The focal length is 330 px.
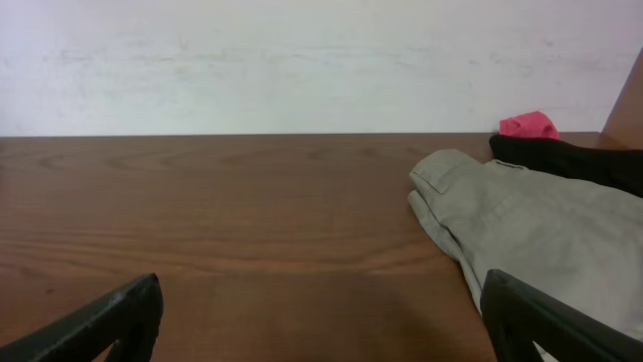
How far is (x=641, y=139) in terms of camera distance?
537 millimetres

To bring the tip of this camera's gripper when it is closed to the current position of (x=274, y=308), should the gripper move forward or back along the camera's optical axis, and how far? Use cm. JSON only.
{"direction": "forward", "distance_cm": 19.2}

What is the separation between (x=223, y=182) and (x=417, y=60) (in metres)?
0.369

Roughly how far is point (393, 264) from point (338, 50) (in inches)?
14.10

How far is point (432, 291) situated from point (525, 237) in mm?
98

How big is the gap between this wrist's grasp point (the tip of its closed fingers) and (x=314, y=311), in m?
0.206

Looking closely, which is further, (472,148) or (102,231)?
(472,148)

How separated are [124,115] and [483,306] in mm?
652

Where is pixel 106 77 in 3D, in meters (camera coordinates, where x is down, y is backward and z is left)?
(-0.173, -0.550, 0.360)

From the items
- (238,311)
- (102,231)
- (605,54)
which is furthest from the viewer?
(605,54)

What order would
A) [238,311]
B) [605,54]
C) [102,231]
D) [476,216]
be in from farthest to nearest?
[605,54]
[102,231]
[476,216]
[238,311]

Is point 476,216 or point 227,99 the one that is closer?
point 476,216

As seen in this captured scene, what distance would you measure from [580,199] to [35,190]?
2.253 ft

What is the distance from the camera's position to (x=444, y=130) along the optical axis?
606 mm

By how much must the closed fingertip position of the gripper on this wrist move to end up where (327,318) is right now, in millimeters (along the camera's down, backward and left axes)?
(83, -183, -7)

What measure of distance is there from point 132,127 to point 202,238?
355mm

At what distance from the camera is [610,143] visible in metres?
0.570

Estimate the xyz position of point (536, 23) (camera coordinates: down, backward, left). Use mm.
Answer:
(-249, -515, -347)

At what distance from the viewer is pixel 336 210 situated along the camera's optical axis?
0.411 metres

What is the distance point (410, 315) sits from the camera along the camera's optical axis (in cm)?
28.0

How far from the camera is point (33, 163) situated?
515 millimetres

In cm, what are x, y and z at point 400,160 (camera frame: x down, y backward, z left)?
(-3.1, -52.6, -13.2)

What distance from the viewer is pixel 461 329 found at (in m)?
0.267

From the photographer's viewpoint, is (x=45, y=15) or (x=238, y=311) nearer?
(x=238, y=311)

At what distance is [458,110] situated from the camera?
58.6cm

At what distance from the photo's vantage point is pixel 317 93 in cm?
56.3

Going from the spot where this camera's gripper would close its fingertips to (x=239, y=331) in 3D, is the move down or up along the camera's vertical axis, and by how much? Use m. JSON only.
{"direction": "down", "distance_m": 0.090}
